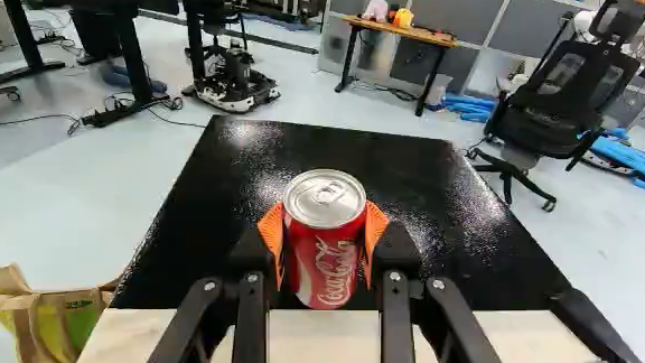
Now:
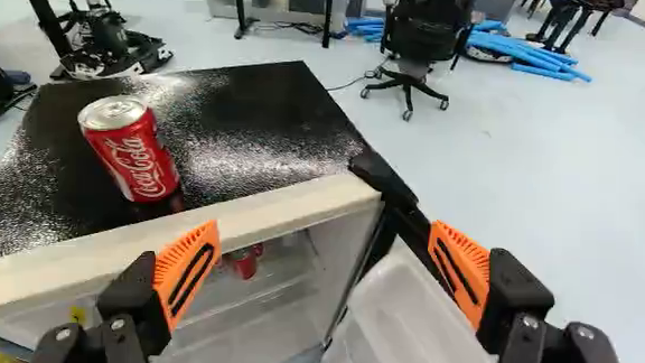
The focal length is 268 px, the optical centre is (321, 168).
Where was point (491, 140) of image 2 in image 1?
[606, 264]
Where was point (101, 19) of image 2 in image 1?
[236, 57]
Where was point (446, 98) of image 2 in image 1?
[553, 199]
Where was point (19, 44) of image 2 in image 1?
[167, 61]
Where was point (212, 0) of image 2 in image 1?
[322, 56]
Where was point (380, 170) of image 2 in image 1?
[599, 326]
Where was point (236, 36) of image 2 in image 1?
[336, 90]
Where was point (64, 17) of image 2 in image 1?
[206, 48]
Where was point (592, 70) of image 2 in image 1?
out of view
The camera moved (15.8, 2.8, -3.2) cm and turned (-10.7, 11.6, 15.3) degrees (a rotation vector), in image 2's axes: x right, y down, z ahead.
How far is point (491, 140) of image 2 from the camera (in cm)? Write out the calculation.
In image 1: (606, 264)
Lens distortion: too large to triangulate
Estimated depth ≈ 182.2 cm
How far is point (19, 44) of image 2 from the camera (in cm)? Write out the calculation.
In image 1: (167, 61)
Lens distortion: too large to triangulate
Estimated depth ≈ 221.6 cm
